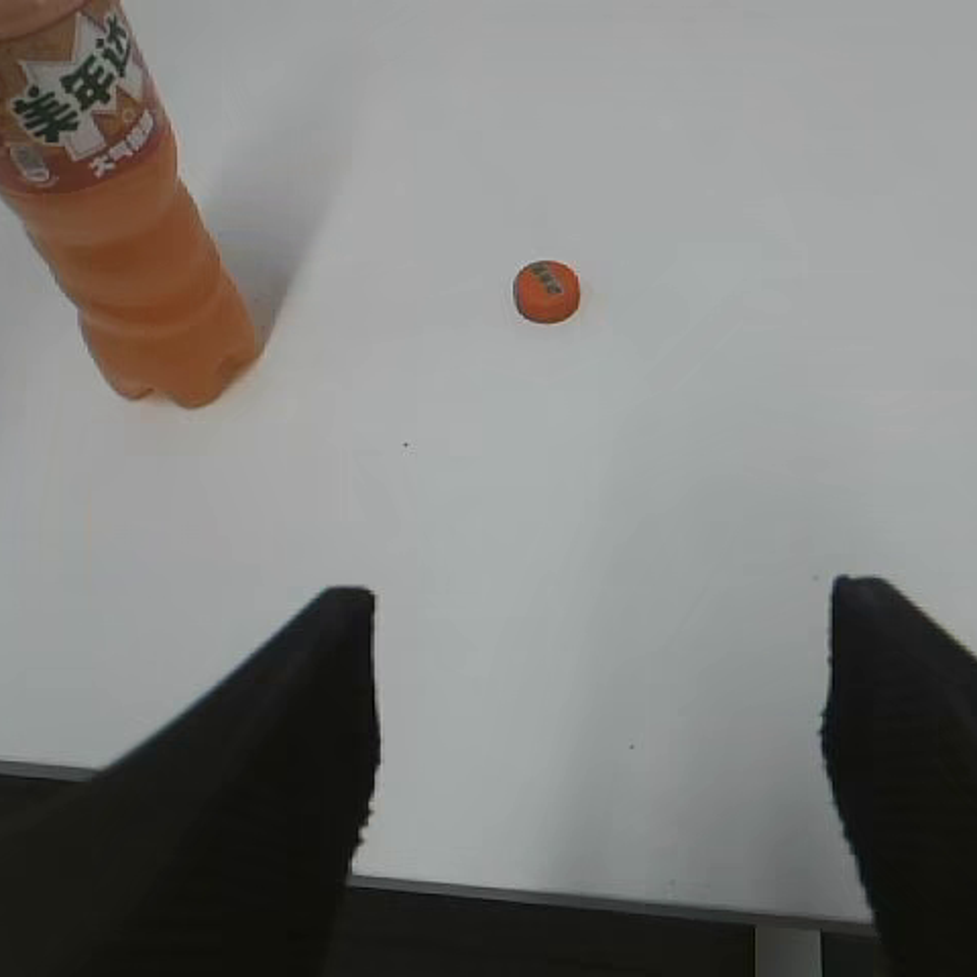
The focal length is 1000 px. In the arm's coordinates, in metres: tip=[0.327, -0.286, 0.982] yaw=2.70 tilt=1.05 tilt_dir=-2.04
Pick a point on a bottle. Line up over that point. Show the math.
Bottle: at (68, 131)
Spot straight below the gripper: (568, 967)
Offset right in the image ≈ -0.159 m
Offset up in the image ≈ 0.216 m
Image right, in the arm's axes = (cos(yaw), sin(yaw)) = (cos(2.70), sin(2.70)) = (-0.904, 0.427)
Image up, in the arm's axes = (-sin(yaw), cos(yaw)) = (-0.427, -0.904)
Move = offset right × image right + offset up × image up = -0.159 × (-0.904, 0.427) + 0.216 × (-0.427, -0.904) = (0.052, -0.263) m
Goal = tip + move = (0.327, -0.286) + (0.052, -0.263) = (0.379, -0.549) m
Distance to move = √(0.052² + (-0.263)²) = 0.268 m
Lined up before moving (within 0.02 m)? 0.268 ≥ 0.02, so no
